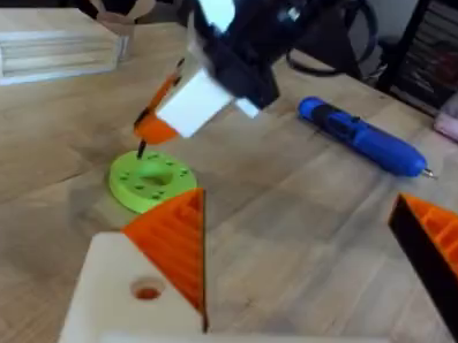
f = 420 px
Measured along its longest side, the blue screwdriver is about 0.233 metres.
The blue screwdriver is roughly 0.046 metres across.
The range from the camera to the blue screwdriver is 0.625 metres.
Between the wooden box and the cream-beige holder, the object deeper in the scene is the cream-beige holder.
